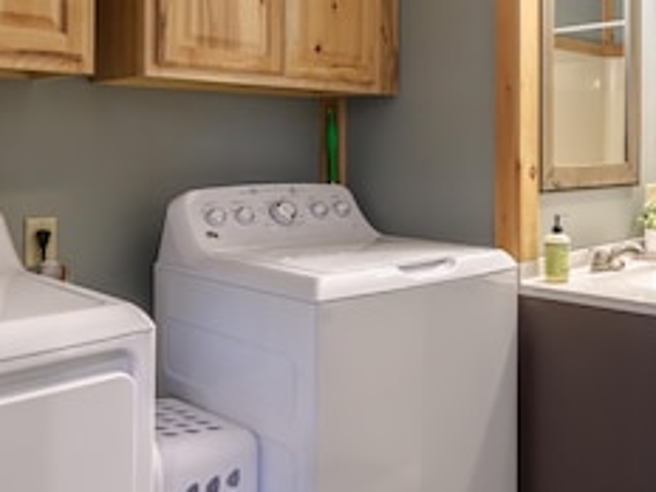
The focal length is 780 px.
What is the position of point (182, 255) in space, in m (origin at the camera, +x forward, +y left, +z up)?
(1.95, 0.34, -0.01)

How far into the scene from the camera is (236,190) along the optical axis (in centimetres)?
208

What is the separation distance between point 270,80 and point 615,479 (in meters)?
1.27

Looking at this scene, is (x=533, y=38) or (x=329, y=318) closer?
(x=329, y=318)

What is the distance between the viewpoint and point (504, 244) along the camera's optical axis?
2.05 m

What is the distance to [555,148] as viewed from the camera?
219cm

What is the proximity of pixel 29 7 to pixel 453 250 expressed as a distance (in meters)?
1.12

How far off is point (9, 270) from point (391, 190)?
1076mm

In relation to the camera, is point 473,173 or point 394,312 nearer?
point 394,312

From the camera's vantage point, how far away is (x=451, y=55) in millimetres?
2131

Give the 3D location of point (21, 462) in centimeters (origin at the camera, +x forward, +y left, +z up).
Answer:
(121, 43, -30)

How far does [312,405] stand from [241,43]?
887 mm

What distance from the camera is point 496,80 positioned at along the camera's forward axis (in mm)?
2028

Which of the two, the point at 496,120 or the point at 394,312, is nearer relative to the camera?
the point at 394,312

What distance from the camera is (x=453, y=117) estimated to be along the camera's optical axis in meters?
2.15

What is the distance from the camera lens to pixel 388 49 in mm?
2230

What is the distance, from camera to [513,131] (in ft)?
6.57

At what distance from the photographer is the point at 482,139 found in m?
2.09

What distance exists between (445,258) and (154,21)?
0.86 meters

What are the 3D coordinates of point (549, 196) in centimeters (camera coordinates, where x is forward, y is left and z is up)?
(220, -64, 15)

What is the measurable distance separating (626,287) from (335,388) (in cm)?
83
